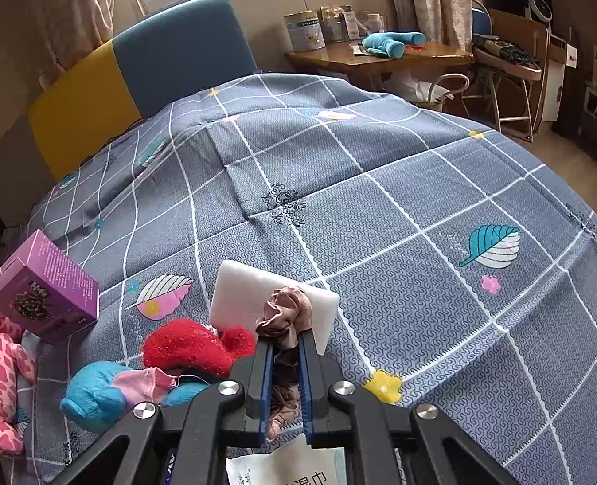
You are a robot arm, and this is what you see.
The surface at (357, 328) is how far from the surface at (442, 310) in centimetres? 6.9
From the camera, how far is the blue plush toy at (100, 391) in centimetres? 11.7
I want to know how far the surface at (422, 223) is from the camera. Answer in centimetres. 24.6
